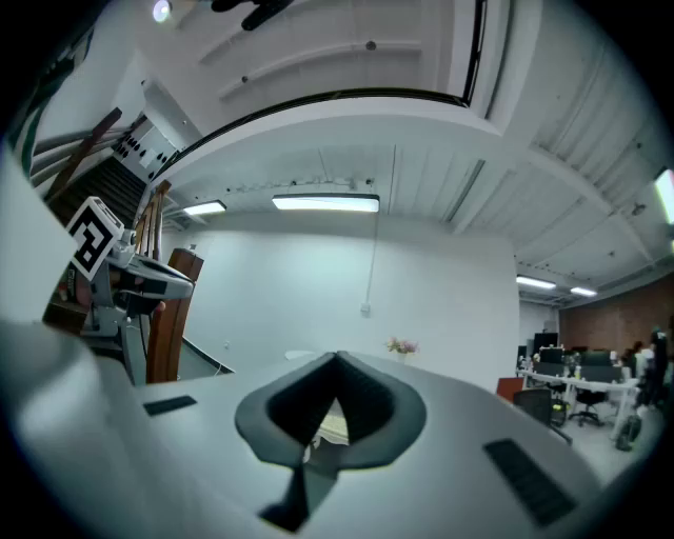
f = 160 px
From the camera, how far is point x=450, y=272 in meters? Format: JSON -> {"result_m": 1.62}
Kindly provide the distance between point x=411, y=247 and point x=283, y=267. (Unit: meters) Format: JSON -> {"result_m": 1.63}
Give me the depth of point x=431, y=276. (Unit: meters) Format: JSON -> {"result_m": 1.65}
How far does point x=283, y=267 lie from the point of view of this shot in meters? Format: JSON -> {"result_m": 2.03}
please estimate depth for point x=418, y=270
(Unit: meters) Format: JSON -> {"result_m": 1.70}
Compute the norm of the vector from point x=385, y=226 to point x=213, y=366. (Unit: meters) Format: JSON -> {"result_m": 3.11}
Point x=213, y=366: less than 0.86 metres from camera? Format: JSON -> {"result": false}
